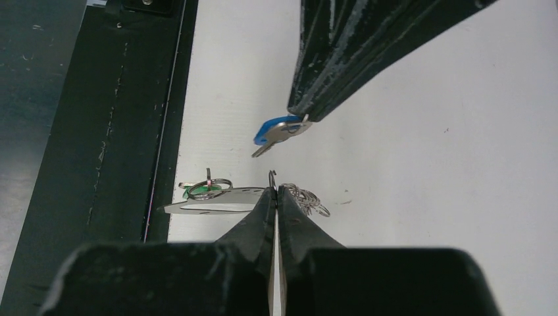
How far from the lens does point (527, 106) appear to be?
0.500 metres

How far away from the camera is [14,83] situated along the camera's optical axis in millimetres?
359

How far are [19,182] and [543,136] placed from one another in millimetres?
788

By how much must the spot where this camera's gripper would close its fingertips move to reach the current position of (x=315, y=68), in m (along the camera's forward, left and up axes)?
(-0.036, -0.016, 0.054)

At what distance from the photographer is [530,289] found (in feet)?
1.362

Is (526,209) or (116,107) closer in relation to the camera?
(116,107)

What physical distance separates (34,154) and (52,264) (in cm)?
13.5

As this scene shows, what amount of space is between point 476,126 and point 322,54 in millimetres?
476

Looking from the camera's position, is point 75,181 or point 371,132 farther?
point 371,132

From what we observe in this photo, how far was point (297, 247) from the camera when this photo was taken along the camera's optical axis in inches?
2.95

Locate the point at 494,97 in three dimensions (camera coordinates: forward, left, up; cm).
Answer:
(49.2, -37.6, 11.0)

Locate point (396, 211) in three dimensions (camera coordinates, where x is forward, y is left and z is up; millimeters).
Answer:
(407, -168, -73)

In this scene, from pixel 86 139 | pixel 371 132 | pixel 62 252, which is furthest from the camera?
pixel 371 132

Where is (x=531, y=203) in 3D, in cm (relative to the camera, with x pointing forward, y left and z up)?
(45.2, -40.5, -6.9)

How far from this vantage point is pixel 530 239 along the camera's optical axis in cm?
43.5

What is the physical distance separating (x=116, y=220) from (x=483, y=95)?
1.970 ft

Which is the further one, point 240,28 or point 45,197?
point 240,28

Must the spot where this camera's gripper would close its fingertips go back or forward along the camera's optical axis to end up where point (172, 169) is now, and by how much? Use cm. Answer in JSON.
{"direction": "forward", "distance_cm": 22.0}

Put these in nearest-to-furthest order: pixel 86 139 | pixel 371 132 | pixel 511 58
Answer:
pixel 86 139 < pixel 371 132 < pixel 511 58

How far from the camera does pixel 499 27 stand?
0.535 metres

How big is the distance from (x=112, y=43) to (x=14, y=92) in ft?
0.439

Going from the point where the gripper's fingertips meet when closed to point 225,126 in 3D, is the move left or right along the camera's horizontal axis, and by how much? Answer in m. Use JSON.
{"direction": "left", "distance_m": 0.073}

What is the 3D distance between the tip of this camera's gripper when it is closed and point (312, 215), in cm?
24.6

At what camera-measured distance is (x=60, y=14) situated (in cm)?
39.1

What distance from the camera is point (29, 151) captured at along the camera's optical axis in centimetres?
34.4

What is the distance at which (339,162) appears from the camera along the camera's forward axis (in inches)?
16.14

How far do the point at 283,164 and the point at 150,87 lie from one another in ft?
0.692
